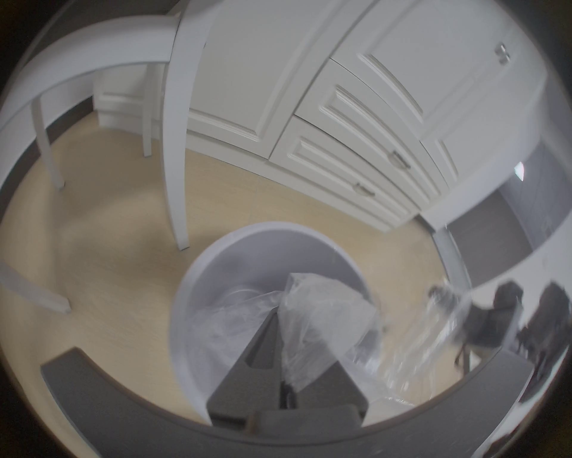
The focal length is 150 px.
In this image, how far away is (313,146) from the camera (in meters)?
0.460

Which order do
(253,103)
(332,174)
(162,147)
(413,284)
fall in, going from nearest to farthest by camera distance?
(162,147) → (253,103) → (332,174) → (413,284)

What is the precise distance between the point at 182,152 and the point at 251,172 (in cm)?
44.3

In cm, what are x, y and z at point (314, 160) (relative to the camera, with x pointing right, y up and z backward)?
(9.8, 23.9, -50.4)

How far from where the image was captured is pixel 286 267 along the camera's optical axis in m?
0.241

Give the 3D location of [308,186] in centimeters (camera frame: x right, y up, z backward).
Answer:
(9.1, 17.6, -60.6)

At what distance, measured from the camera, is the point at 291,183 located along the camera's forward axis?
60.3cm

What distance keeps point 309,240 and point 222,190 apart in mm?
377

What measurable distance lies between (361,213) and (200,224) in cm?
69.5

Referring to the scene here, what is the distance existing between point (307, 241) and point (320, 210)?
46.9cm

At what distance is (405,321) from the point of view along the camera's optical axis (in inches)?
21.74

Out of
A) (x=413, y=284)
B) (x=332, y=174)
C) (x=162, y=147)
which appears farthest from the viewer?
(x=413, y=284)

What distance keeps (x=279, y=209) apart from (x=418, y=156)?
1.808 feet

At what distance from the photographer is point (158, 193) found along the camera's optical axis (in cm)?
34.6

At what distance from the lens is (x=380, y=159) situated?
0.460 meters

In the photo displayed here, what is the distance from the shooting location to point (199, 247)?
0.341 metres

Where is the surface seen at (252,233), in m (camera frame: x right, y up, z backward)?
(-0.033, -0.004, -0.152)

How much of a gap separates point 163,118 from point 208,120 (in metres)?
0.400

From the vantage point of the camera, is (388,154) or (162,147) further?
(388,154)

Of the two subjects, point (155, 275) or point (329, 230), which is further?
point (329, 230)

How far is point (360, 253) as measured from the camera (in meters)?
0.626

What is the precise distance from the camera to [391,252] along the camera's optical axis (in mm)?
782

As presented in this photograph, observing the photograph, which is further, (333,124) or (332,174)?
(332,174)
